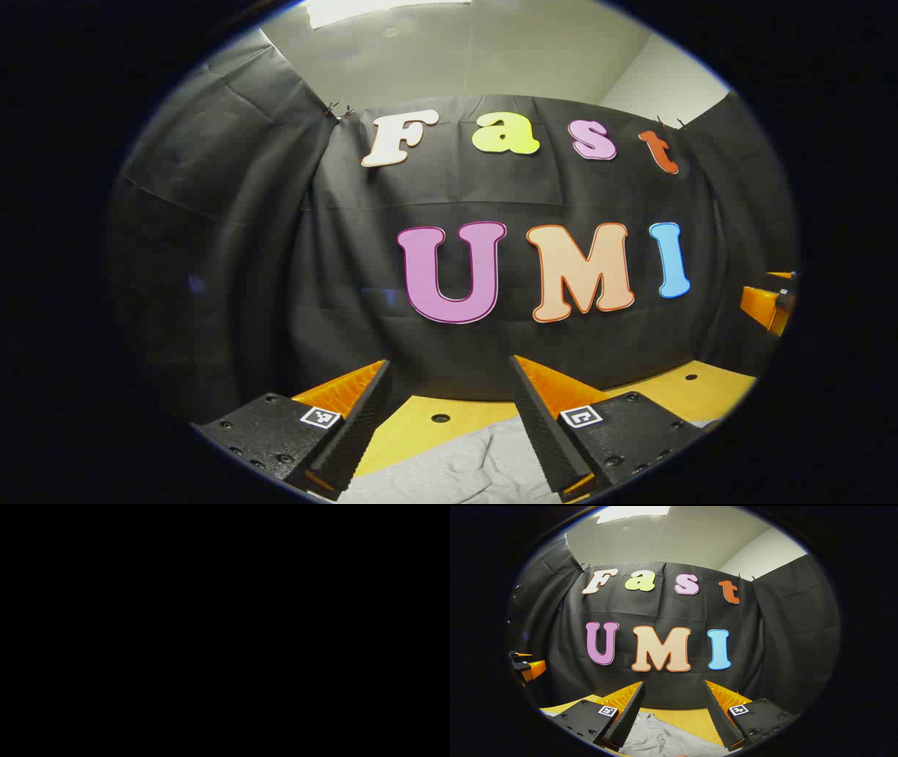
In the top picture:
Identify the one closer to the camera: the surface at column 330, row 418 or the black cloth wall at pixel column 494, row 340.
the surface at column 330, row 418
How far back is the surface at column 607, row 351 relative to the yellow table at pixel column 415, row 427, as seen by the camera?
0.08 m
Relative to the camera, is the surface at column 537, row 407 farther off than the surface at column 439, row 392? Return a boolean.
false
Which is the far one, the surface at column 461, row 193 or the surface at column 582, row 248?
the surface at column 461, row 193
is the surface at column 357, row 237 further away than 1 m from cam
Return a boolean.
false
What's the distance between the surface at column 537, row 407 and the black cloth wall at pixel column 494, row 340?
0.56 m
